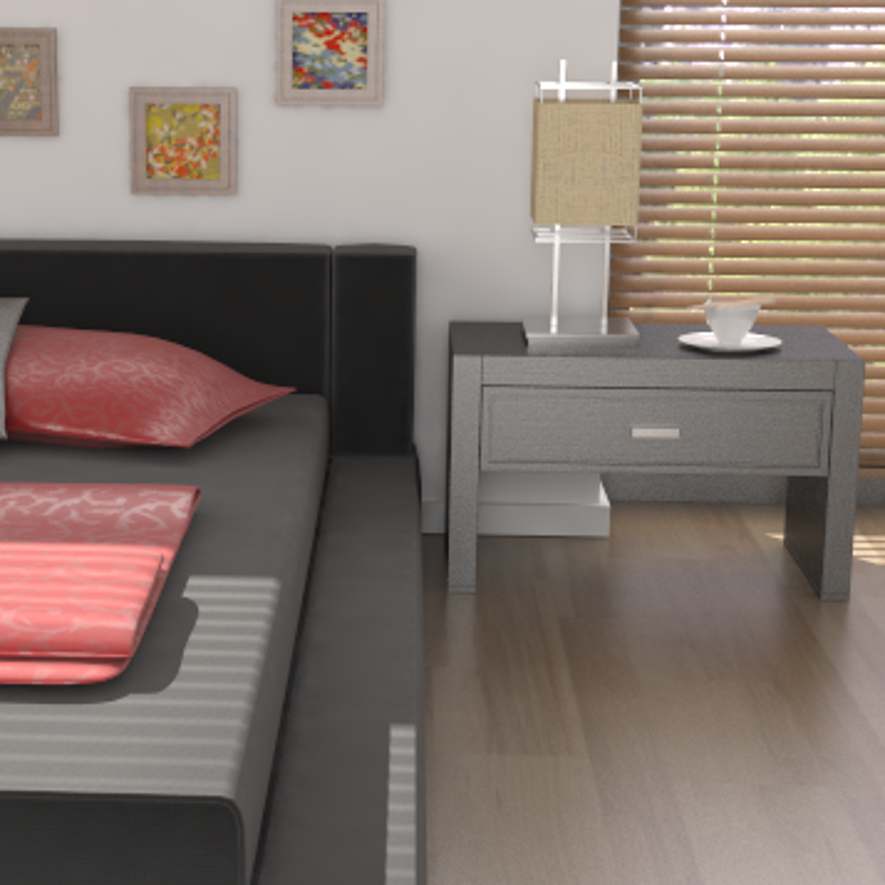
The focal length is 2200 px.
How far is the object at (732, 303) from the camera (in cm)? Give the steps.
Opposite edges: (700, 304), (774, 302)
Actual size ≈ 13.0 cm
Apparent size = √((774 − 700)² + (304 − 302)²) = 74 px
Depth = focal length × actual size ÷ apparent size = 2200 × 13.0 ÷ 74 = 386.5 cm
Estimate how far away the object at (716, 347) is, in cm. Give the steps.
Opposite edges: (677, 341), (781, 345)
Actual size ≈ 18.3 cm
Apparent size = √((781 − 677)² + (345 − 341)²) = 104 px
Depth = focal length × actual size ÷ apparent size = 2200 × 18.3 ÷ 104 = 387.1 cm
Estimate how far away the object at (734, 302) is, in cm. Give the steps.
Opposite edges: (702, 303), (774, 301)
Actual size ≈ 12.8 cm
Apparent size = √((774 − 702)² + (303 − 301)²) = 72 px
Depth = focal length × actual size ÷ apparent size = 2200 × 12.8 ÷ 72 = 391.1 cm
